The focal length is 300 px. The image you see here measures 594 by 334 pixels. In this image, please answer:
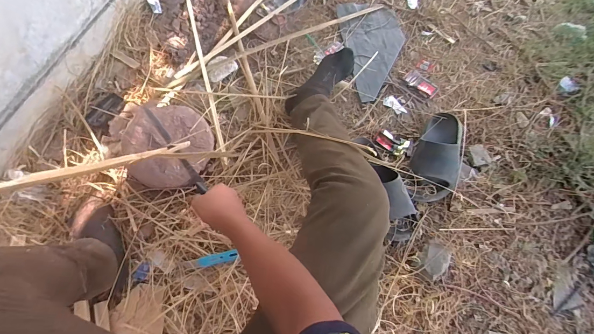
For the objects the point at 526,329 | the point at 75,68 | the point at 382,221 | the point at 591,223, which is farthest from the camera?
the point at 75,68

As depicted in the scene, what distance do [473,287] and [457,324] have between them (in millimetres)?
93

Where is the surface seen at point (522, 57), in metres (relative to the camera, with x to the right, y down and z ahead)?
(0.682, -0.329, 0.907)

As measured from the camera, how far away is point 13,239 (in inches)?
28.19

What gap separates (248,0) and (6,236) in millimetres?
954

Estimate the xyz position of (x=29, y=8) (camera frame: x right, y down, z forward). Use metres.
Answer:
(-0.589, -0.348, 0.662)

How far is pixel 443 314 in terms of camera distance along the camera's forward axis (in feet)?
2.218

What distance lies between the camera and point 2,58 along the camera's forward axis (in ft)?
2.137

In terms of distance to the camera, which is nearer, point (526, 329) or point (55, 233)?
point (526, 329)

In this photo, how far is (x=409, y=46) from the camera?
0.972 m

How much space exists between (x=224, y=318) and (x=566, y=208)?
2.868ft

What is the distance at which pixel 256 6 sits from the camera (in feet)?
3.310

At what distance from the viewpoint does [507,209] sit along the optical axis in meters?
0.756

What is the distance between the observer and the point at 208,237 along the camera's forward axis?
74.1cm

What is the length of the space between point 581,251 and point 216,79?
1.039 m

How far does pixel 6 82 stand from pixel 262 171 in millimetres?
611

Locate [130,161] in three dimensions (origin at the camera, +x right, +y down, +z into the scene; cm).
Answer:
(-25.3, -0.9, 45.7)

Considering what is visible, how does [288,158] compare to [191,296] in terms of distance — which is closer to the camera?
[191,296]

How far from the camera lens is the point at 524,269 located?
0.701 m

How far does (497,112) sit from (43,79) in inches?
48.04

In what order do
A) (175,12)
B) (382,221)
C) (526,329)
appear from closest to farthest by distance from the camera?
(382,221) → (526,329) → (175,12)

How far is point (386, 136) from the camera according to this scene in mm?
850
